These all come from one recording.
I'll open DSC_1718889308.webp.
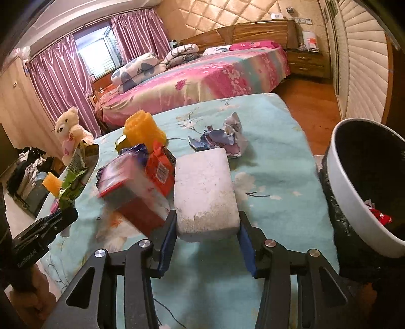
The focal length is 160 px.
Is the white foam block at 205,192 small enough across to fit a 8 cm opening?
yes
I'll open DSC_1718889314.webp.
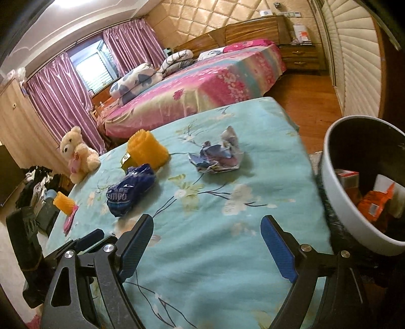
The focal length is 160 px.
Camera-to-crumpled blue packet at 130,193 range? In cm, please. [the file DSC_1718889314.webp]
21.9 cm
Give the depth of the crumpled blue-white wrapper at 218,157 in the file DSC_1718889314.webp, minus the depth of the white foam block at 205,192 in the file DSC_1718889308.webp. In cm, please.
8.8 cm
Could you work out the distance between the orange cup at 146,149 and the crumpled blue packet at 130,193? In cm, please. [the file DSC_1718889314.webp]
8.2 cm
